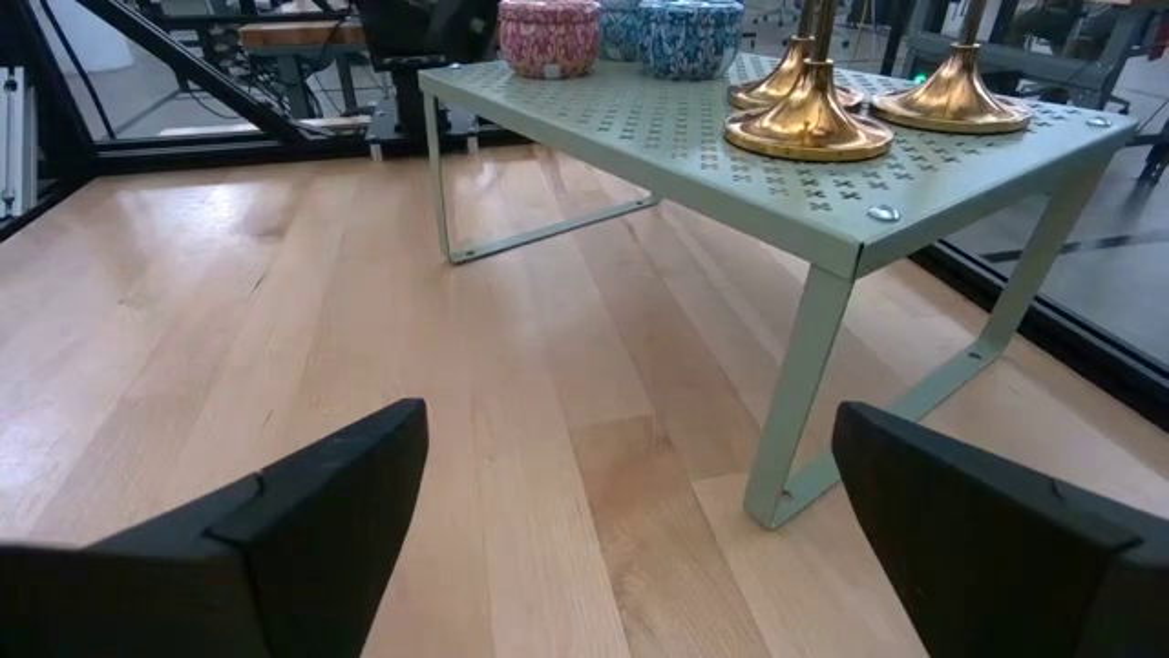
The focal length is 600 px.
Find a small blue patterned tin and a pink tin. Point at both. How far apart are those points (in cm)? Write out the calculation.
Small blue patterned tin: pixel (691, 28), depth ≈ 34.5 cm
Pink tin: pixel (550, 30), depth ≈ 34.9 cm
Gap across the image ≈ 8.2 cm
Depth gap = 34.9 - 34.5 = 0.4 cm
Total distance = sqrt(gap across the image^2 + depth gap^2) = sqrt(8.2^2 + 0.4^2) = 8.2 cm
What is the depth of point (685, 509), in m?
0.26
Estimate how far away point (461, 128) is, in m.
0.68
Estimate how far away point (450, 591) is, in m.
0.22
